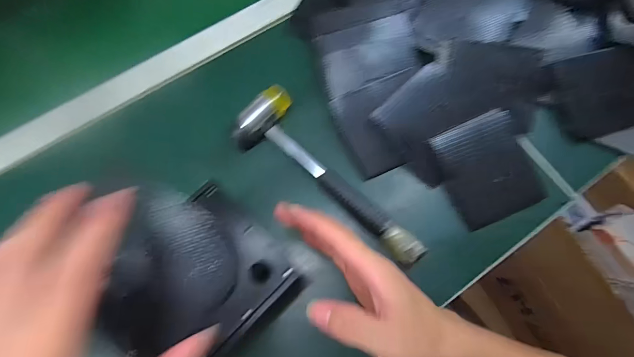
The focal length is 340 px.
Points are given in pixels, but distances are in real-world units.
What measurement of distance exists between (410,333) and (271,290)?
11.6 cm

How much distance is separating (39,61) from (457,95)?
66.7 cm

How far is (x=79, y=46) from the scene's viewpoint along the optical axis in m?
0.609

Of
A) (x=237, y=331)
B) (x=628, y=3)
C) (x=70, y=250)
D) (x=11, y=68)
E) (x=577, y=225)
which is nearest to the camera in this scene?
(x=70, y=250)

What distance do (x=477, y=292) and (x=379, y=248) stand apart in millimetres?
576

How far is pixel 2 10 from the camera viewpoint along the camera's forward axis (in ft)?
1.655

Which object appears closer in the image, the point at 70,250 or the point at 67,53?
the point at 70,250

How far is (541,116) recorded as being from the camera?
399 mm

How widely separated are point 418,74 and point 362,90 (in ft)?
0.226

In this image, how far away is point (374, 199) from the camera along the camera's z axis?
1.274 ft

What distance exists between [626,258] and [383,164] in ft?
2.106

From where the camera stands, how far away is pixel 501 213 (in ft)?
1.239

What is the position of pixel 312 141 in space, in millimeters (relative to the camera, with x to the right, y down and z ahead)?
(-4, -44, 408)

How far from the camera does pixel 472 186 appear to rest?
1.241 feet

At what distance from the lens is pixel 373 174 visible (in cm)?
38.9

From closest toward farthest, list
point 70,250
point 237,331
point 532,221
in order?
point 70,250 < point 237,331 < point 532,221

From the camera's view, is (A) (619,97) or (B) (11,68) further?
(B) (11,68)

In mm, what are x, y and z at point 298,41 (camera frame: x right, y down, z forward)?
(-23, -176, 436)

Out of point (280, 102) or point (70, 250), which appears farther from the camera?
point (280, 102)

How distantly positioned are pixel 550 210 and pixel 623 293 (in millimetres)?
532

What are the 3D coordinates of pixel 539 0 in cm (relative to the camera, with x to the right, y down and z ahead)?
(28.1, -22.4, 41.9)

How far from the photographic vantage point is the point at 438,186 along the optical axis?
1.257ft

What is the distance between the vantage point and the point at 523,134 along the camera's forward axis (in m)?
0.395
